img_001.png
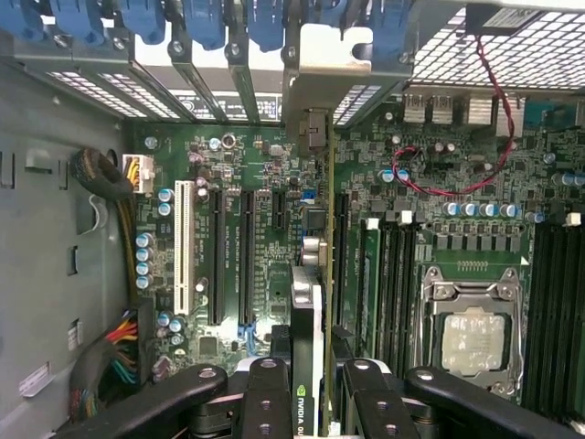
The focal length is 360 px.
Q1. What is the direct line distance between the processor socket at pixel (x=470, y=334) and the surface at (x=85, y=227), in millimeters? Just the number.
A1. 251

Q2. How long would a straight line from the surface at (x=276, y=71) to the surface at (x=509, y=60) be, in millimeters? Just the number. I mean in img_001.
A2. 111

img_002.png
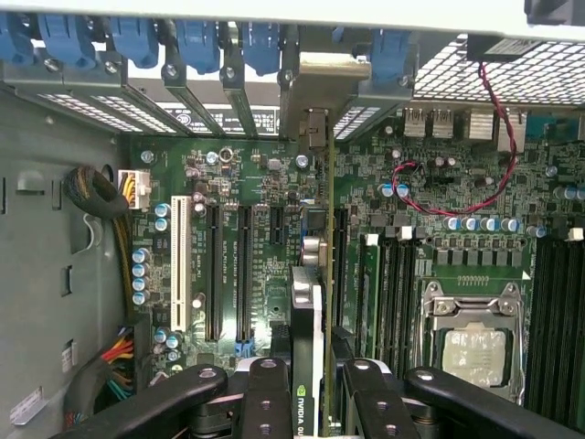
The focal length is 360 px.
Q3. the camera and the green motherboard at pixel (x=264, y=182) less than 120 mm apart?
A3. no

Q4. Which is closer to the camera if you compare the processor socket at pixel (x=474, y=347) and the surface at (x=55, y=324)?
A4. surface at (x=55, y=324)

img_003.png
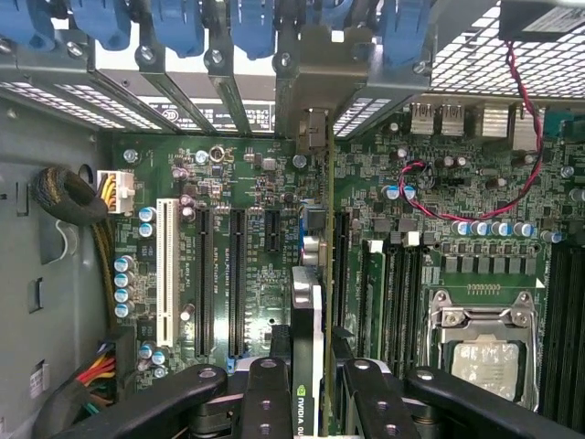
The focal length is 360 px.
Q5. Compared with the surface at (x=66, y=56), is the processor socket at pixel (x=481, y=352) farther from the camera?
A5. yes

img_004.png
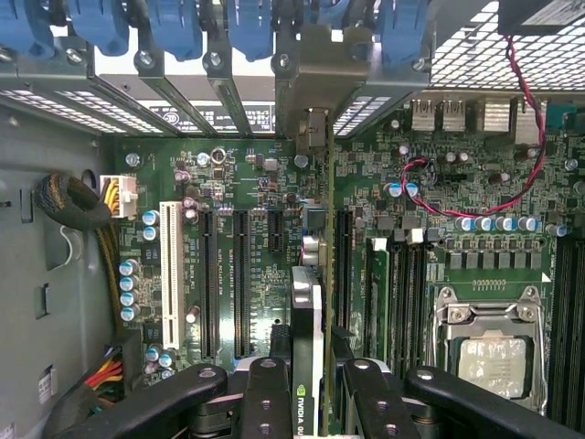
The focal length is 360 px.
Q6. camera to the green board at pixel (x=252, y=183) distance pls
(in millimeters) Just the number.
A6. 218

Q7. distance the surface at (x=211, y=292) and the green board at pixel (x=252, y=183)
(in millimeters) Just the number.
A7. 71

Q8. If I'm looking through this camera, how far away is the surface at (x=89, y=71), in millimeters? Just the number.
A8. 106

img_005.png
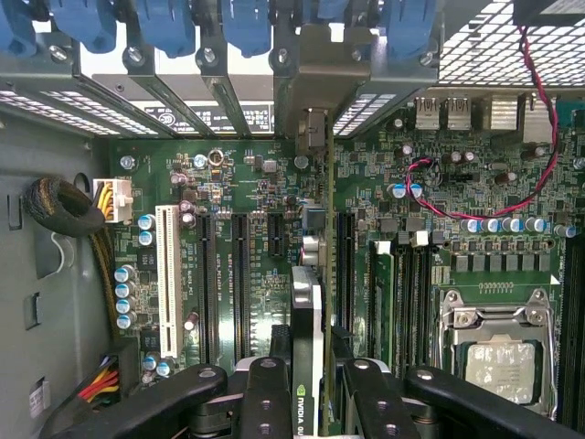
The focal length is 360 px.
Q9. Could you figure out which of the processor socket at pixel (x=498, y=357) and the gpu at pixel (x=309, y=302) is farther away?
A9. processor socket

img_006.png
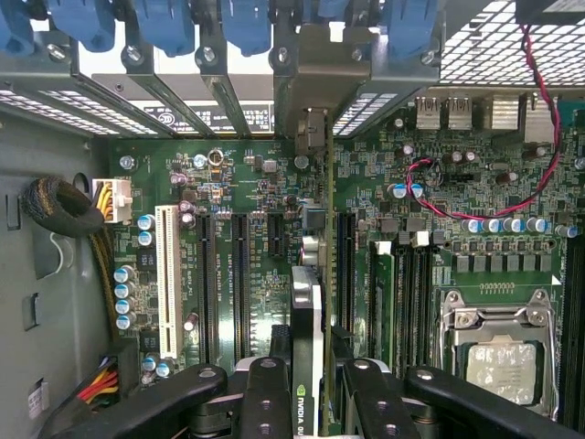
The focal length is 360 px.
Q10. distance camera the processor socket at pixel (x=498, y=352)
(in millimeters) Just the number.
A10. 217

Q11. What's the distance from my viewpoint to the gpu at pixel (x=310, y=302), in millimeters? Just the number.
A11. 132

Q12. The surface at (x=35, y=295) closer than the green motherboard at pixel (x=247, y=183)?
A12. yes

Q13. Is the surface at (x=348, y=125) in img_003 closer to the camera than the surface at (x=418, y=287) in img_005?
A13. yes

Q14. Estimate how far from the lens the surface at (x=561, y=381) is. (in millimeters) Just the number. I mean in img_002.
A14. 252

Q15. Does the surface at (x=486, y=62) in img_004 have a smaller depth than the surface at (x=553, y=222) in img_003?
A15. yes

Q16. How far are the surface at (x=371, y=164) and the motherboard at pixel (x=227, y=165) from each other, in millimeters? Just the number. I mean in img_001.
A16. 96

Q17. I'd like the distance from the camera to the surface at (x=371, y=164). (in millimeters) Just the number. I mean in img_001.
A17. 242

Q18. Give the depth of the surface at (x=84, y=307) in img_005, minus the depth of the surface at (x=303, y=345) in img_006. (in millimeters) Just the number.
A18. 62

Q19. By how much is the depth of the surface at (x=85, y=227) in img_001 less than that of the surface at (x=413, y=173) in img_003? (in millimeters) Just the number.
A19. 29

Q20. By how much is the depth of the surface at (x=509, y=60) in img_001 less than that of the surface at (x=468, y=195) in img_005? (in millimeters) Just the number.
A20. 52

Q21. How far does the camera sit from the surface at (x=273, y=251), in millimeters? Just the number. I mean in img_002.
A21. 240

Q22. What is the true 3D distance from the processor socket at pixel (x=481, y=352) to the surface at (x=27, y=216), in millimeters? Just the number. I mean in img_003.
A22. 258

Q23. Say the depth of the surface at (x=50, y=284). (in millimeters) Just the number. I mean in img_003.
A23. 168

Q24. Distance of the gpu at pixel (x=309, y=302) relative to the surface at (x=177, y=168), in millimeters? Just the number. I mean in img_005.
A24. 121

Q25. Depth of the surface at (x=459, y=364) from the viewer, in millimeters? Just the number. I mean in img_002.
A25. 244

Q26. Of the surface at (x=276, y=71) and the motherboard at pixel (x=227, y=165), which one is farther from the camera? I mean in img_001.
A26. motherboard at pixel (x=227, y=165)

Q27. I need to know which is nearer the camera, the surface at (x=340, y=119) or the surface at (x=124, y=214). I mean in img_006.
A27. surface at (x=340, y=119)

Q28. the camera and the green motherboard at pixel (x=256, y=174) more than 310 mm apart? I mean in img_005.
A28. no

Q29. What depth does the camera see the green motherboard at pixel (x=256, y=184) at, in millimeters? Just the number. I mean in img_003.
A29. 218

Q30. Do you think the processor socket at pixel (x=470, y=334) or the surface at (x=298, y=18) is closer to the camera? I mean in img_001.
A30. surface at (x=298, y=18)

